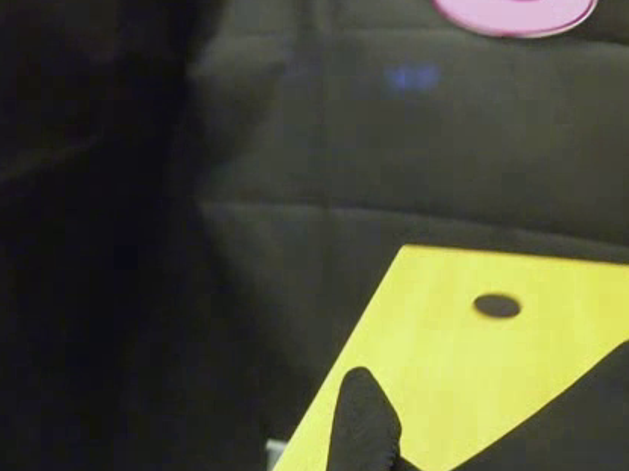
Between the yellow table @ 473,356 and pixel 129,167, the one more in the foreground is the yellow table @ 473,356.
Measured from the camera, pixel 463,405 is 35 centimetres away.
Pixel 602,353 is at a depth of 38 centimetres.
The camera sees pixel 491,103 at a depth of 67 centimetres.
